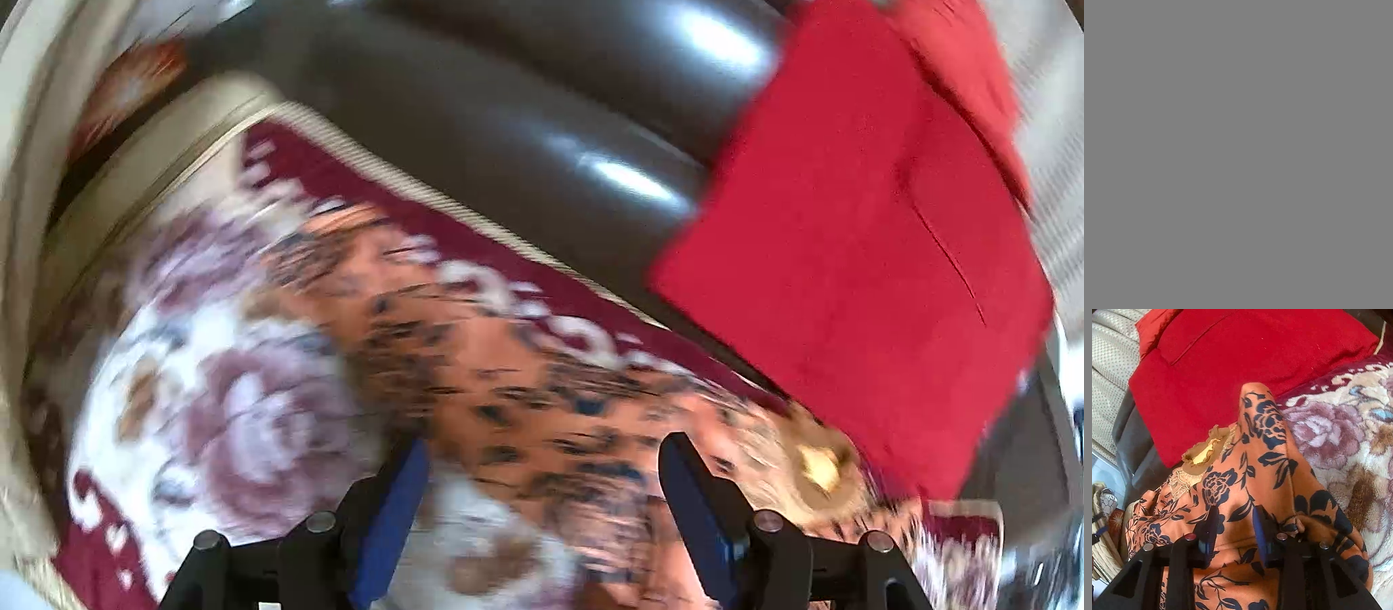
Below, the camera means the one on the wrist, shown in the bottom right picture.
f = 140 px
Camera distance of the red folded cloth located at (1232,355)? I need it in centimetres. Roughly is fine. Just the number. 29
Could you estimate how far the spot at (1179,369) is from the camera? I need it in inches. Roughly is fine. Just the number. 14
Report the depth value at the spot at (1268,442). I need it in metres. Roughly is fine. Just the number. 0.12
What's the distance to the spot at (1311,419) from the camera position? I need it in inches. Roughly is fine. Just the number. 6
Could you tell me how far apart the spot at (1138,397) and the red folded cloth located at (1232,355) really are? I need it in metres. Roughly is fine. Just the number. 0.42
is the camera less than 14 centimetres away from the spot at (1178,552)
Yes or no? Yes.
